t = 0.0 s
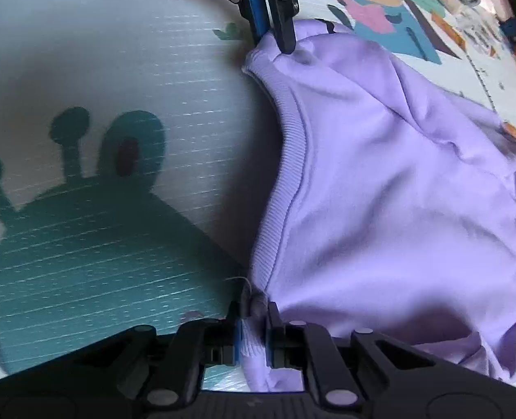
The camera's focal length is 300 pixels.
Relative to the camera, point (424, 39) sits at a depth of 32.8 cm.
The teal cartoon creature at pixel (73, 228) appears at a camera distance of 14.9 cm.
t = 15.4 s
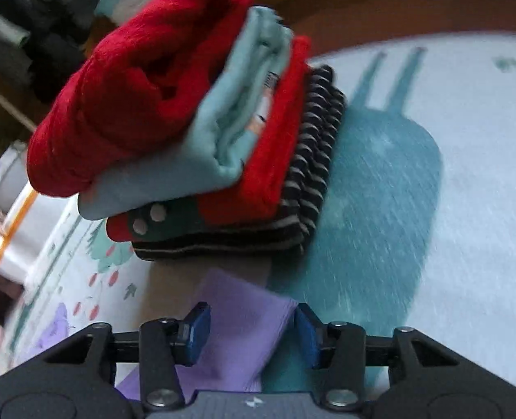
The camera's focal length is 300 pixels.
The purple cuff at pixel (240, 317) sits 14.1 cm from the camera.
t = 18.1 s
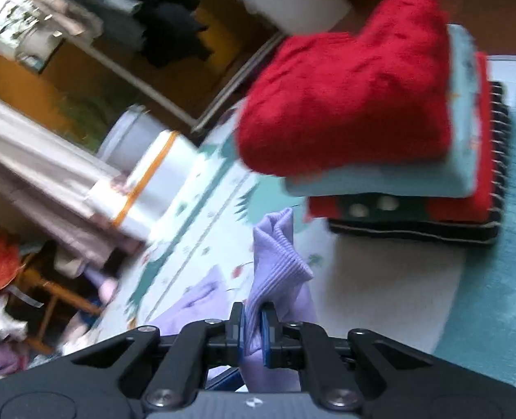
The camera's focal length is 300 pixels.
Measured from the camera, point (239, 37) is 135.2 cm away.
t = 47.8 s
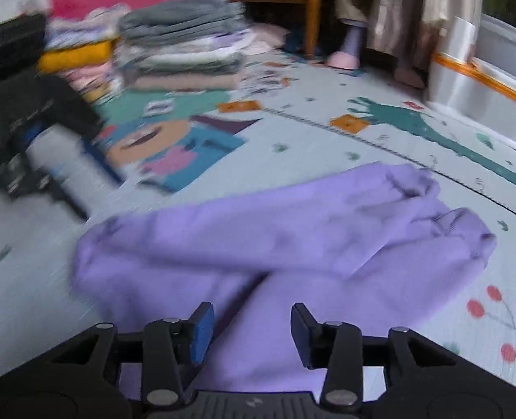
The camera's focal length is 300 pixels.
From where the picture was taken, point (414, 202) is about 30.2 cm away.
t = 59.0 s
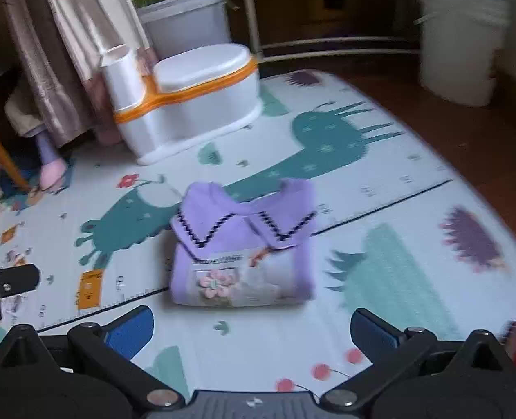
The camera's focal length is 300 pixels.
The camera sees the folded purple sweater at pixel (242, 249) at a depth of 42.5 cm.
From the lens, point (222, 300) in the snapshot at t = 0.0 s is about 17.2 cm away.
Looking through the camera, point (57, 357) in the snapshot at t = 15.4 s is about 6.2 cm away.
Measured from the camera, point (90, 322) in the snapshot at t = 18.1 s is 115.7 cm away.
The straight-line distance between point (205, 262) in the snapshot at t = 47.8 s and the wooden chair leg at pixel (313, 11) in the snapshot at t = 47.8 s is 96.7 cm.
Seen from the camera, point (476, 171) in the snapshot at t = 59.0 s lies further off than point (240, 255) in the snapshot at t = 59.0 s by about 12.8 cm.
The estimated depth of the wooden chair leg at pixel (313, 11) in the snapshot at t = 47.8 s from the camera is 85.4 cm.
